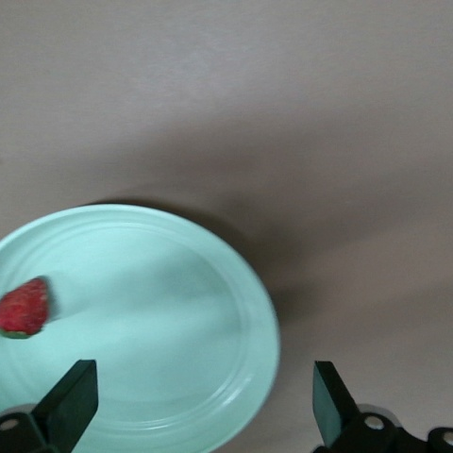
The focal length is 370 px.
For the jaws to reach the mint-green plate seen at (160,302), they need to travel 1.4 inches left, 0.3 inches up and 3.1 inches forward.
The fingertips will meet the red strawberry seen at (20,316) after a gripper-frame move of 4.4 inches left, 0.3 inches up and 1.9 inches forward.
